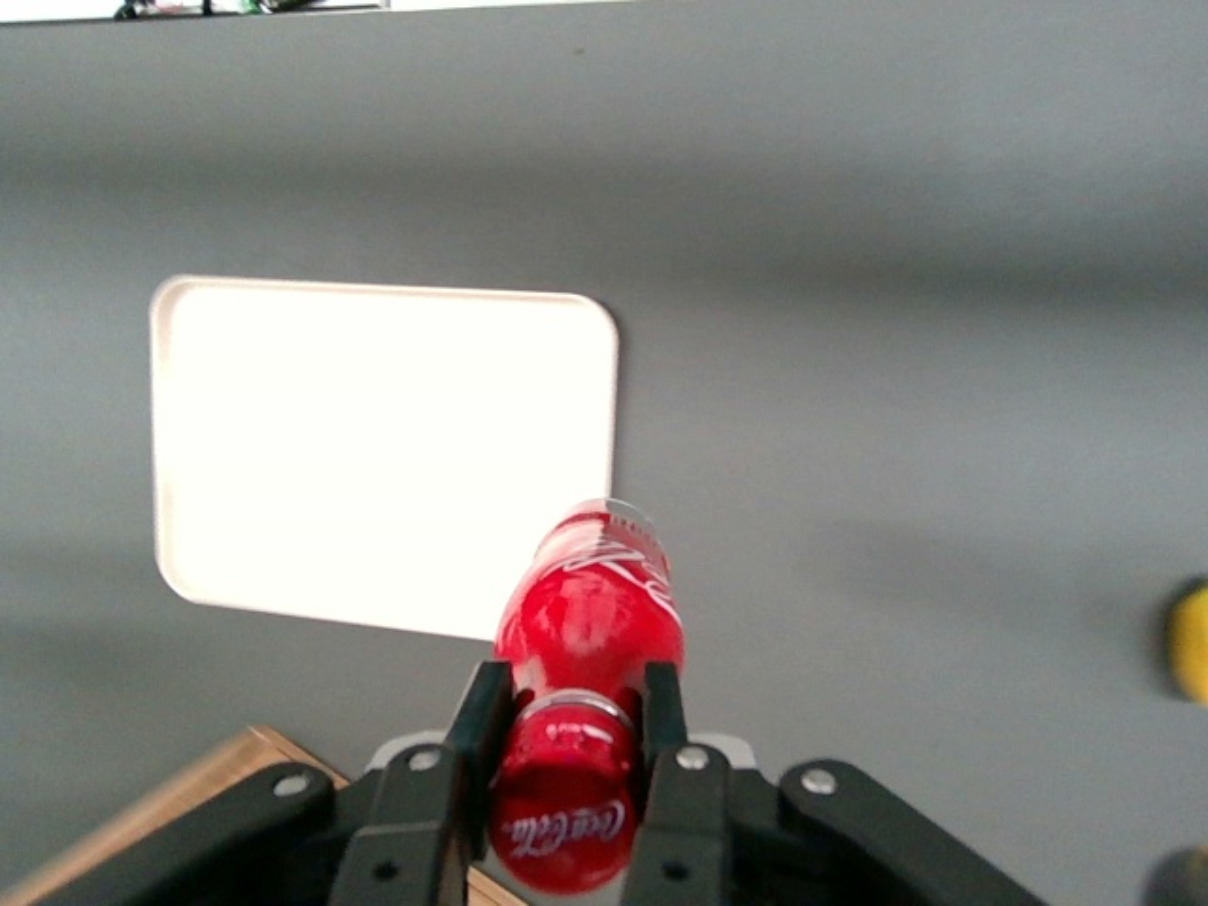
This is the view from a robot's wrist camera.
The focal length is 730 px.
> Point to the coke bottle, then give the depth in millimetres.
(587, 612), 156 mm
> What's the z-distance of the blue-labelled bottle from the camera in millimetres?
blue-labelled bottle not visible
